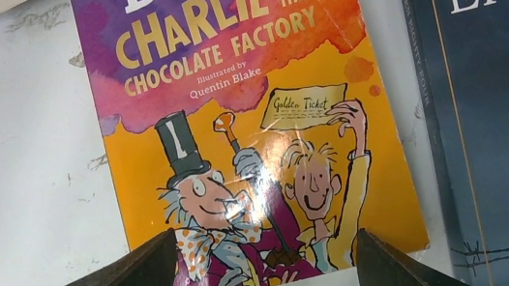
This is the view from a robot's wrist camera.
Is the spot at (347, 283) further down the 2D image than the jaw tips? yes
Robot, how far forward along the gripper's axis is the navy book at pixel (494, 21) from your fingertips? about 61 mm
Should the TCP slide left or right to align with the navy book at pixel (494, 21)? right
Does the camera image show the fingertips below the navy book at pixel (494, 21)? yes
